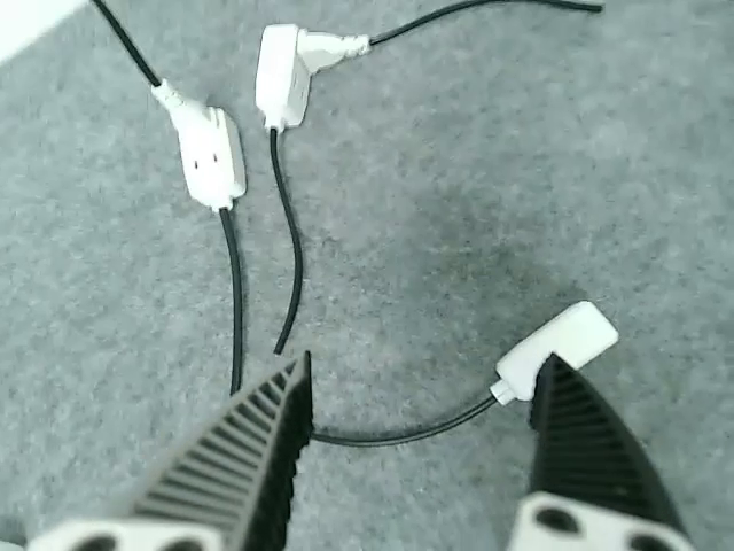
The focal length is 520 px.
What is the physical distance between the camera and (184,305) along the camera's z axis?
0.844ft

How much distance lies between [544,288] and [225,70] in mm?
191

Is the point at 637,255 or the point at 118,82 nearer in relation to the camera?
the point at 637,255

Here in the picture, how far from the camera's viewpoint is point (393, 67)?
0.240m

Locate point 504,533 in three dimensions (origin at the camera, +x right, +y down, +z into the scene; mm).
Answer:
(65, 114, 229)

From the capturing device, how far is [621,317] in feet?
0.734

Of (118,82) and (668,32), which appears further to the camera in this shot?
(118,82)

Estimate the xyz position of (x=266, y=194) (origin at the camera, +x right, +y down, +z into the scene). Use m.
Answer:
(-0.043, -0.037, 0.252)

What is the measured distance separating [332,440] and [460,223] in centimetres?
11.4

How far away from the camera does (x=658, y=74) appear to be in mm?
223

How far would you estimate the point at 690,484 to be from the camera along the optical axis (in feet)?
0.721

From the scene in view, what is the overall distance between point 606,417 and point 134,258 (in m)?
0.228

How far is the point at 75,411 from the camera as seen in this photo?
26.2cm

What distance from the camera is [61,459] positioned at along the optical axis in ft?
0.858

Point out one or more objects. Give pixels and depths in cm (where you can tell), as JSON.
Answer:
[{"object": "slotted socket", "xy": [212, 161], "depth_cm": 25.0}, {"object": "grey worktop", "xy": [516, 173], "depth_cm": 23.0}, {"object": "white connector", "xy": [559, 343]}]

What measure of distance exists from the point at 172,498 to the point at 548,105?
8.47 inches

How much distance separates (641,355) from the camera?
223 mm
